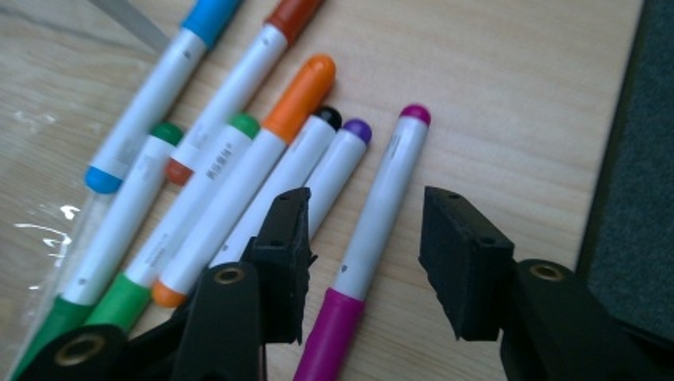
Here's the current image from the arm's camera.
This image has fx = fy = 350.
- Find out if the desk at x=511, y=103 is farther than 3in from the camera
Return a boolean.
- True
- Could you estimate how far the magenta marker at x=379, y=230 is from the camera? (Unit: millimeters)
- 148mm.
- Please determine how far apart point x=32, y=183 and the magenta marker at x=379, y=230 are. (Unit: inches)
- 7.1in.
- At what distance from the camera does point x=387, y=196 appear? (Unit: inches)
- 5.9in.
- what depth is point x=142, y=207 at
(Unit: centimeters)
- 16.1cm.
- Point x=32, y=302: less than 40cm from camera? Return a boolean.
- True
